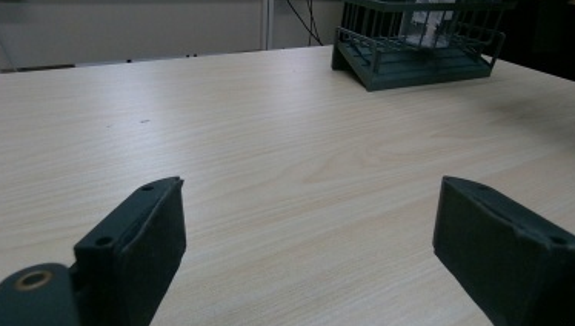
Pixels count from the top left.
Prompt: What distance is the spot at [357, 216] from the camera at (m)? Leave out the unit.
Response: 0.234

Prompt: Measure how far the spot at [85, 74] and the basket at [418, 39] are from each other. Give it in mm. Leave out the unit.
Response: 472

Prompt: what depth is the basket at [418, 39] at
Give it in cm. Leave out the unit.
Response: 50.1

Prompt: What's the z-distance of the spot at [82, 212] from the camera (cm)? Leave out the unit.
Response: 22.0

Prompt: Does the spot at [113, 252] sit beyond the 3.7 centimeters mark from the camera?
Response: yes

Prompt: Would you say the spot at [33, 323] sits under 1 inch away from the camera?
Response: no

